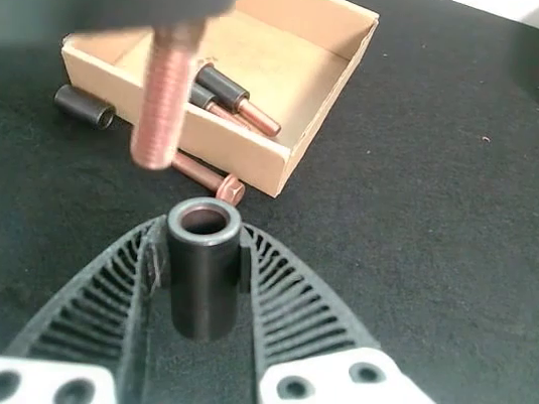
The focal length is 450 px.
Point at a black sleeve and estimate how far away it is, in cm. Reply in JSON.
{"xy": [203, 273], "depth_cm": 11.8}
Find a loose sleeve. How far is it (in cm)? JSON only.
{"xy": [84, 107], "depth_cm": 28.3}
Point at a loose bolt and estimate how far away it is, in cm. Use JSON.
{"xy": [207, 178], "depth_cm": 26.5}
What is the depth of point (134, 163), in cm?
27.6
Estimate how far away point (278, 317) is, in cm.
9.2
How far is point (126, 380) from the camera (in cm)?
7.9
